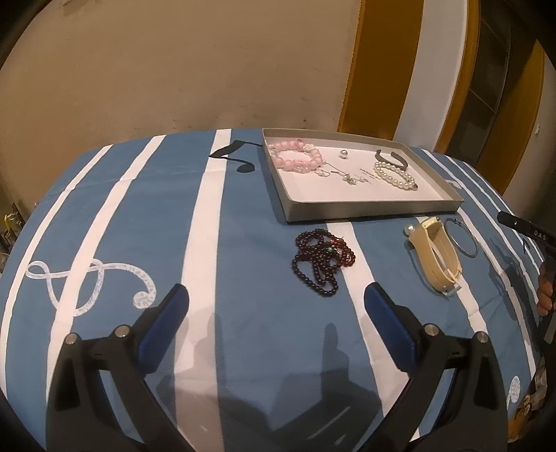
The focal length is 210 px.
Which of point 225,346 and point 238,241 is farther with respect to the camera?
point 238,241

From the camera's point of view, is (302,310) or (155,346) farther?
(302,310)

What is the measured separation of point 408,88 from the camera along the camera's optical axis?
36.6cm

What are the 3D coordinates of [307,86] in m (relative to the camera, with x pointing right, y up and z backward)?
(0.064, 0.297, -0.377)

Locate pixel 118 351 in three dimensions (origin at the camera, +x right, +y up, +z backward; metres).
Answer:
(-0.056, -0.044, -0.050)

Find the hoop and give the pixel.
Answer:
(462,238)

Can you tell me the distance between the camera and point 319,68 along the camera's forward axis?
34.8 cm

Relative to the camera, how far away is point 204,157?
0.289 metres

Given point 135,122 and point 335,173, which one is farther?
point 135,122

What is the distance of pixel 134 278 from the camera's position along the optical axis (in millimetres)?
145

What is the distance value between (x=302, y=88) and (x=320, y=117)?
0.084 m

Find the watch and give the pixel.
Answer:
(436, 256)

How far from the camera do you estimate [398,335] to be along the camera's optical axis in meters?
0.070

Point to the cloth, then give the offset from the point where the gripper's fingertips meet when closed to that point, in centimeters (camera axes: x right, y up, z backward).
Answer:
[243,243], offset (-2.9, 2.0, -5.5)

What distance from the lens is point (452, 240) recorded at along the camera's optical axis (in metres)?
0.215

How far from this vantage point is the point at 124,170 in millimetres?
259

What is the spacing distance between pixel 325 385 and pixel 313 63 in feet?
1.632

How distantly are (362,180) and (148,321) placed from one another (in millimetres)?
291

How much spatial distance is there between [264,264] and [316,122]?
39.7 centimetres

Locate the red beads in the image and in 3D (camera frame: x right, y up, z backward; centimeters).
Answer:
(323, 259), at (4.0, -2.8, -17.8)

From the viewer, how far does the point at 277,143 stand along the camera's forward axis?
0.314 metres
